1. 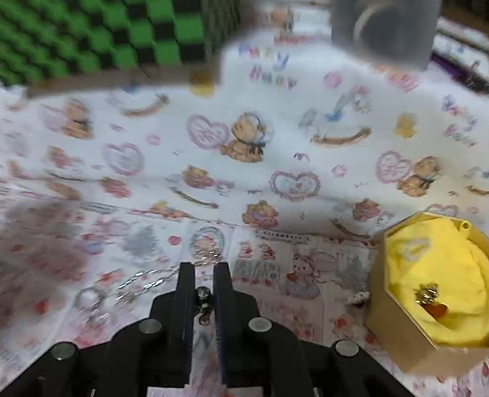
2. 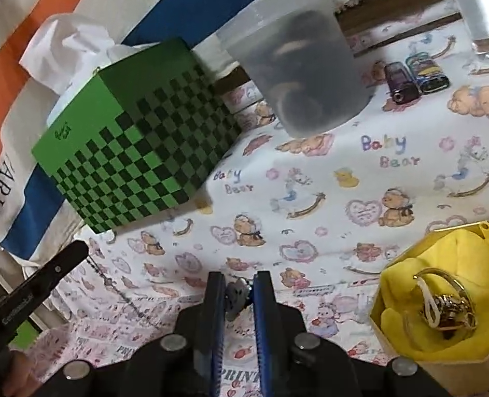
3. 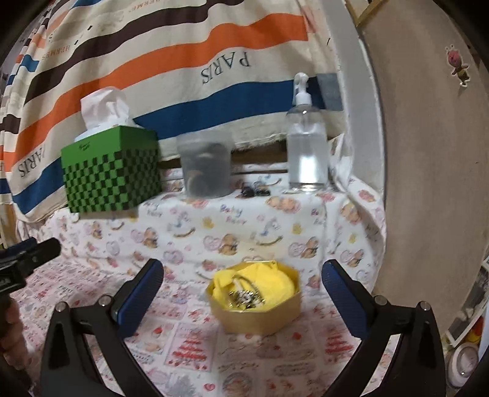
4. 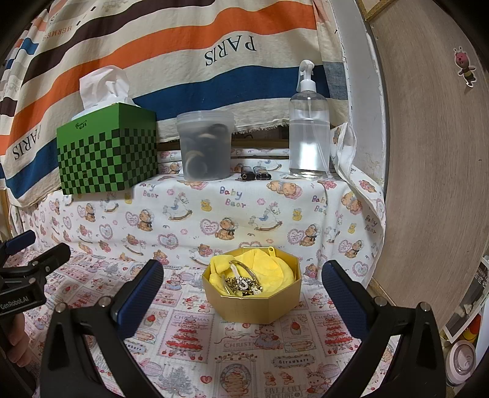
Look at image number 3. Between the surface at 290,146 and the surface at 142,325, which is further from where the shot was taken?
surface at 290,146
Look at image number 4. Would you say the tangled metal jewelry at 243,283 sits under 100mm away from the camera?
no
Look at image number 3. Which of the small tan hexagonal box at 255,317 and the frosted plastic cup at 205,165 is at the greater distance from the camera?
frosted plastic cup
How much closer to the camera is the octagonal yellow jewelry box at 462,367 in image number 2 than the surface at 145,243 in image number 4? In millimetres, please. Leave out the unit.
169
